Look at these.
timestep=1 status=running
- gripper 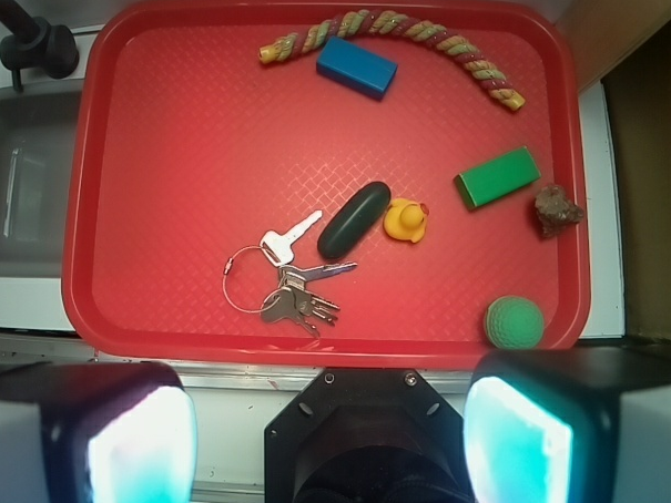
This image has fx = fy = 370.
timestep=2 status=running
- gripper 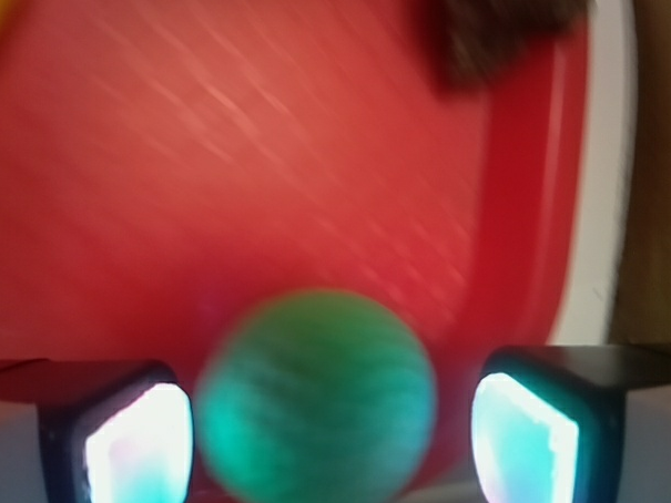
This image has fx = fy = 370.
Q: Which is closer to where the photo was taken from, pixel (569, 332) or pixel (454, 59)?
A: pixel (454, 59)
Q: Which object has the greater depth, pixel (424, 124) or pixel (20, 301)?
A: pixel (424, 124)
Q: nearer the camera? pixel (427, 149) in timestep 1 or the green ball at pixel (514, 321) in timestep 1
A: the green ball at pixel (514, 321) in timestep 1
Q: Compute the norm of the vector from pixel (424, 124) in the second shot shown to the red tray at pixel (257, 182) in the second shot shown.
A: approx. 0.043 m
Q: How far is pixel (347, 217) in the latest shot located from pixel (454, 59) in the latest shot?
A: approx. 0.043 m
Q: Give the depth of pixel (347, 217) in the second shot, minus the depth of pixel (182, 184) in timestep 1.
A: -0.204 m
